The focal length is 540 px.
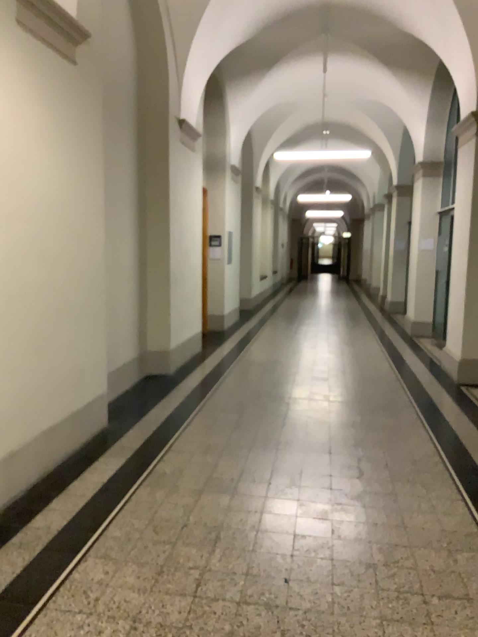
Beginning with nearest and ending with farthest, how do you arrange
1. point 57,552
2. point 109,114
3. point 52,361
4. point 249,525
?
1. point 57,552
2. point 249,525
3. point 52,361
4. point 109,114

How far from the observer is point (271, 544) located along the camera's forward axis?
9.09 feet

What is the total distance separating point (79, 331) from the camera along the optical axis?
13.3 feet

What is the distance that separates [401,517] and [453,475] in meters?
0.83

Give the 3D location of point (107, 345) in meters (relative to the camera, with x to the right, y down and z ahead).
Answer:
(-1.13, 0.30, 4.61)

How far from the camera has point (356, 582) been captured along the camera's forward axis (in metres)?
2.47

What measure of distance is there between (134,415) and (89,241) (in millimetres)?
1524

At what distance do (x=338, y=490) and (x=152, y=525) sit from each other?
1.19 m

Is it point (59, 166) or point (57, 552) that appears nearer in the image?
point (57, 552)

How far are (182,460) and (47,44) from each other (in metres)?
2.90

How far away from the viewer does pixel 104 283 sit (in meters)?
4.48

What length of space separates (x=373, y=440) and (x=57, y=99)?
11.2 ft

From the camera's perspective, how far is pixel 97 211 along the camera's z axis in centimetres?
428

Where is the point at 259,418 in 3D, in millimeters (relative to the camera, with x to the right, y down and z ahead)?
(185, 945, 4758)

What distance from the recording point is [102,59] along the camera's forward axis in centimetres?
432

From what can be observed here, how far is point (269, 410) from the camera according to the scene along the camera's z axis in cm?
496

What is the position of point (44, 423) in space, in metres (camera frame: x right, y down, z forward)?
(-1.26, 0.73, 3.51)

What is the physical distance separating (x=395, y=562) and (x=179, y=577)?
1.06 m

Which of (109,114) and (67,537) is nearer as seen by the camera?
(67,537)

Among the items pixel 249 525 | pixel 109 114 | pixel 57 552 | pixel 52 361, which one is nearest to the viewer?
pixel 57 552

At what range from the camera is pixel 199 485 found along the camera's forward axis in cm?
343

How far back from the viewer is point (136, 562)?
2611mm
